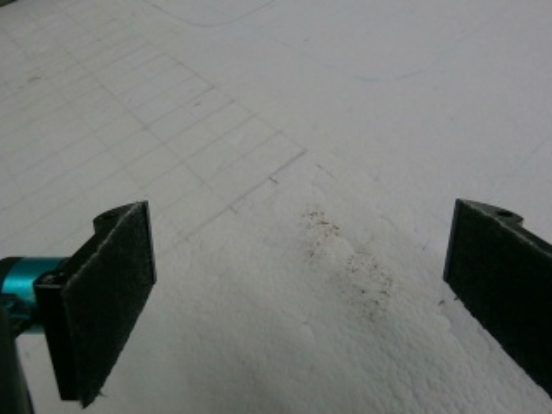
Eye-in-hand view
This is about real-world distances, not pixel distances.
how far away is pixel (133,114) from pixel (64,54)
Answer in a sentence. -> Measured point to point, pixel (64,54) and pixel (133,114) are 10.5 cm apart.
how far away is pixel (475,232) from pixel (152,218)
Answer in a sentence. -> Measured point to point, pixel (152,218) and pixel (475,232) are 12.9 cm apart.
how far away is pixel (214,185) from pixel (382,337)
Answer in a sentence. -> Measured point to point, pixel (382,337) and pixel (214,185) are 9.7 cm apart.
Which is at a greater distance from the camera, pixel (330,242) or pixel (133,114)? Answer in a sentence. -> In terms of distance to the camera, between pixel (330,242) and pixel (133,114) the larger belongs to pixel (133,114).
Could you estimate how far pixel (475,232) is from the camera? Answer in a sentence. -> The range from the camera to pixel (475,232) is 8.8 cm.
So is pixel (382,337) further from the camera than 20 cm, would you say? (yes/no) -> No.
